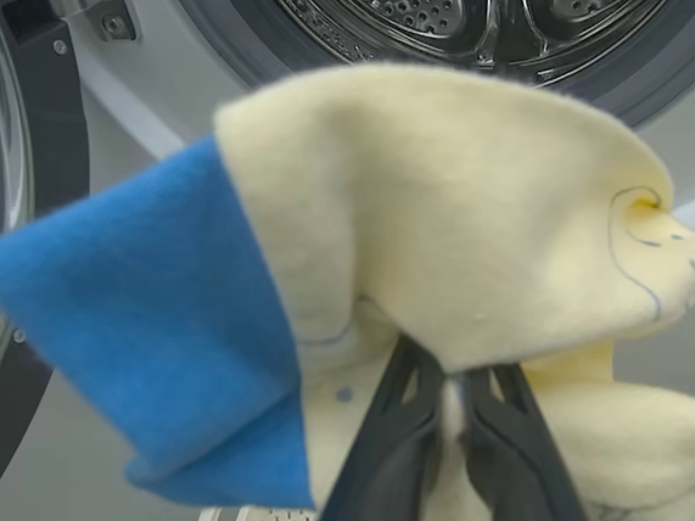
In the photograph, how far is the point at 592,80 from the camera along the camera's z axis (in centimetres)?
31.9

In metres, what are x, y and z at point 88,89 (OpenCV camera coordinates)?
(-0.150, -0.101, 0.377)

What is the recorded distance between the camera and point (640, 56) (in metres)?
0.295

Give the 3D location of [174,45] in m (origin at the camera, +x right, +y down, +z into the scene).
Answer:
(-0.097, -0.123, 0.359)

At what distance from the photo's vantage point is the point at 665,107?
30.7 centimetres

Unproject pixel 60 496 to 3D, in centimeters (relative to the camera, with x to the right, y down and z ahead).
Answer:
(-26.1, 21.7, 60.7)

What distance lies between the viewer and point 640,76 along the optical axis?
0.976 ft

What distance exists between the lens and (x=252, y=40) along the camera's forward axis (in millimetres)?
344

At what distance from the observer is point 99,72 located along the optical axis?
0.376 meters

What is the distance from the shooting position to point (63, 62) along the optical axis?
32.5 centimetres

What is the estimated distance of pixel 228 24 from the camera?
341 millimetres

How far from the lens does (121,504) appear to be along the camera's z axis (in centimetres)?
58.7
